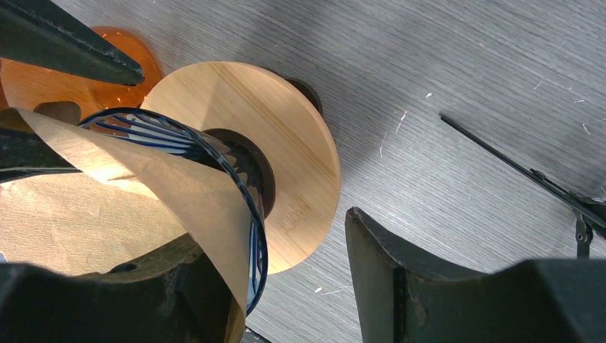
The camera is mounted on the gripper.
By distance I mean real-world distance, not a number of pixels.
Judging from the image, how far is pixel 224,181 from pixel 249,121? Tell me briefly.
The distance separating pixel 224,181 and pixel 249,121 is roughly 5.5cm.
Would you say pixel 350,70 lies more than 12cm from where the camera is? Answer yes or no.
yes
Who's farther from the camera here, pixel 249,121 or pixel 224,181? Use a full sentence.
Between pixel 249,121 and pixel 224,181, the object deeper in the scene is pixel 249,121.
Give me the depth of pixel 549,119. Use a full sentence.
From the look of it, pixel 549,119 is 19.4cm from the camera.
